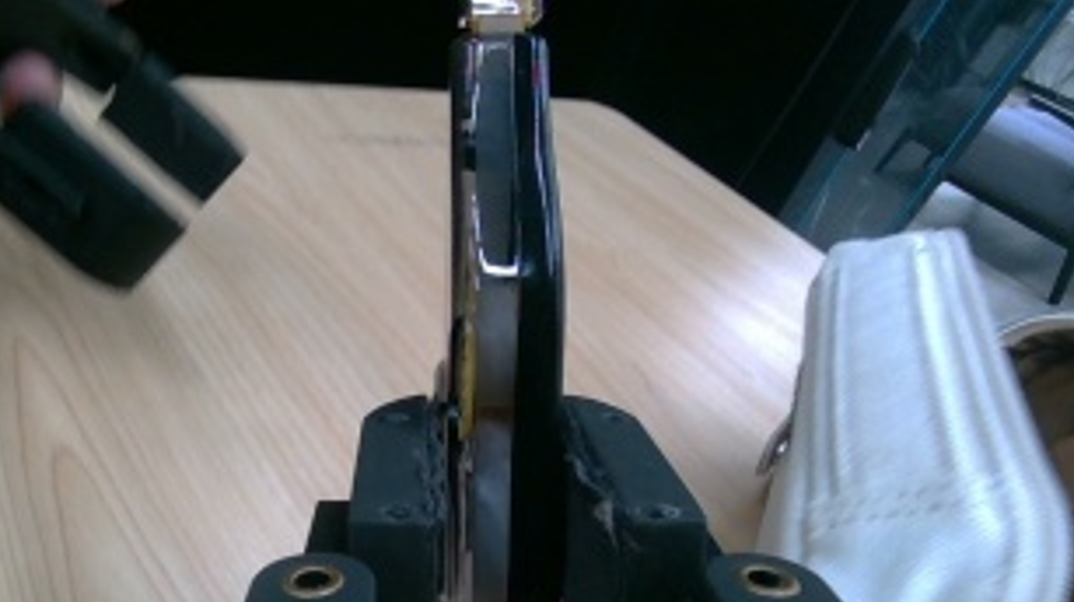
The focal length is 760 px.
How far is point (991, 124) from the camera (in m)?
2.59
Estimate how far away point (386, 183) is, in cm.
39.5
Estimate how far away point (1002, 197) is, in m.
2.65
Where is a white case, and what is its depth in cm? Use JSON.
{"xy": [921, 512], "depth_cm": 12.1}
